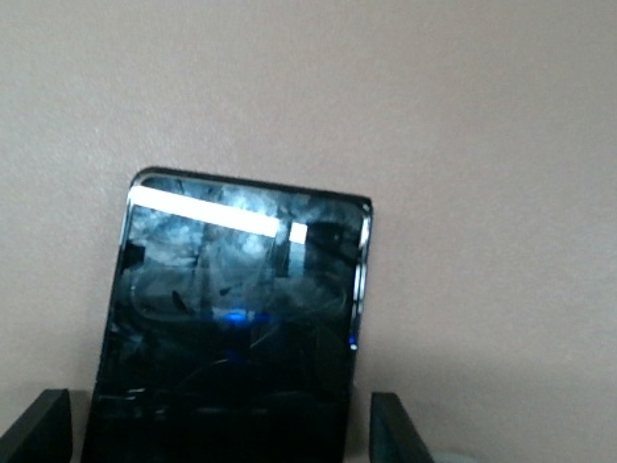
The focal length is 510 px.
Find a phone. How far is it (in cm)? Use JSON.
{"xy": [216, 432], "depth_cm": 14.6}
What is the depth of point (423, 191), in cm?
16.3
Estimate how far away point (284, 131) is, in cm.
16.4
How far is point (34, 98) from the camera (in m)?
0.164
